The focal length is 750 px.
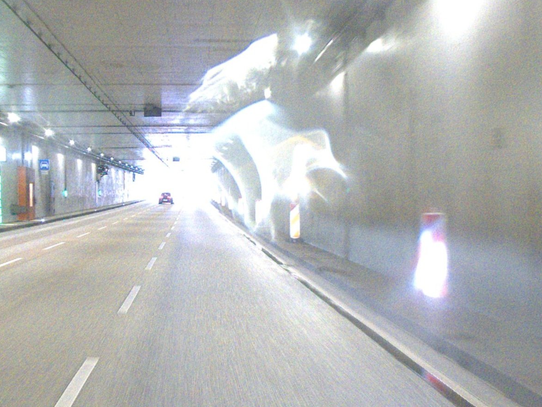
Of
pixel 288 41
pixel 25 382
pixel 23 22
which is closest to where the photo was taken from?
pixel 25 382

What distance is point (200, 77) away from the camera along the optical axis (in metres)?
24.0

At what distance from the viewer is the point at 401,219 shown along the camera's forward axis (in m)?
12.9

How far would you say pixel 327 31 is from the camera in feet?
56.8

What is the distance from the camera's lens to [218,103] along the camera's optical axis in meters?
31.6

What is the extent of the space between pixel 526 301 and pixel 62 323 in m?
5.31

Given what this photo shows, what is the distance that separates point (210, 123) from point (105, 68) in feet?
62.5

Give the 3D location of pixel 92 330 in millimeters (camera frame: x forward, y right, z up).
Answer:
(8372, -2032, -1379)

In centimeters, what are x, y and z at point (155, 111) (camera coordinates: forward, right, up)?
(3186, -499, 379)

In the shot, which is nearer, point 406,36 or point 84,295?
point 84,295

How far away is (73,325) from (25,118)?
29.0 meters

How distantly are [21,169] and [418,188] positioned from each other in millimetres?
29908

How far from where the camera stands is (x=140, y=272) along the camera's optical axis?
48.4 feet

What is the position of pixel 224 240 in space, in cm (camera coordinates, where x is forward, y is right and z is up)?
(2507, -158, -120)

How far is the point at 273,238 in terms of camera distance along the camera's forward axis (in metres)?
24.4

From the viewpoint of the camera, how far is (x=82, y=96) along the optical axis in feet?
92.5

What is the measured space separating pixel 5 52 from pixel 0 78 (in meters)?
4.62

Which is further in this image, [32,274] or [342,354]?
[32,274]

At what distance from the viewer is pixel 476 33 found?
9402 millimetres

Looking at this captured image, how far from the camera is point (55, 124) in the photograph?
1560 inches

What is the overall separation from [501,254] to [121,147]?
56.4 meters

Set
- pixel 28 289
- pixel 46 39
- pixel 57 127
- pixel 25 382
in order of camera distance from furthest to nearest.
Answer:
pixel 57 127
pixel 46 39
pixel 28 289
pixel 25 382

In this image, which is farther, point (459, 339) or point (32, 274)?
point (32, 274)
